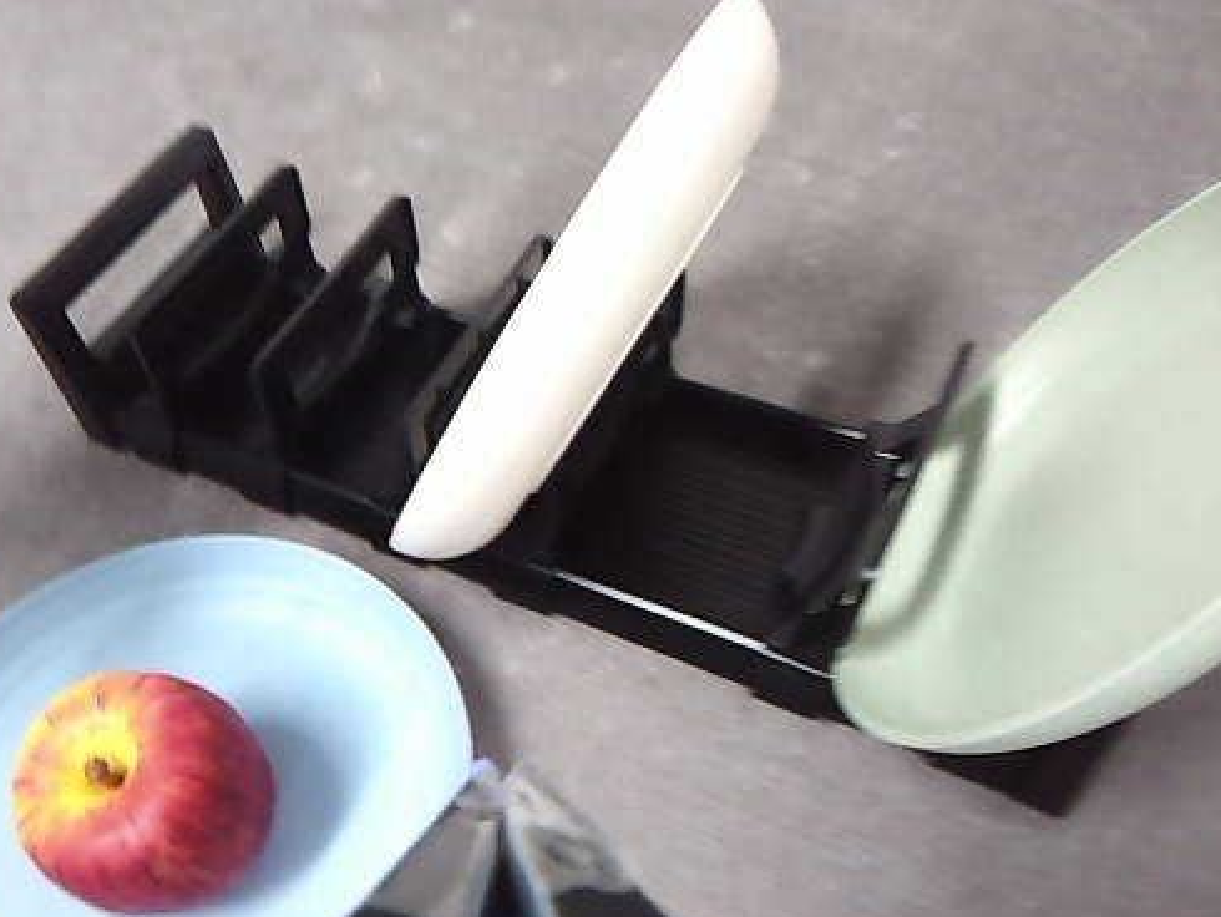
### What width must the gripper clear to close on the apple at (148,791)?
It measures about 7.3 cm.

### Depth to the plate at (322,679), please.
That's 39.8 cm.

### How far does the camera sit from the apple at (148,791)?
That's 30.6 cm.

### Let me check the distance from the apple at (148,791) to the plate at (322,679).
The distance is about 10.0 cm.

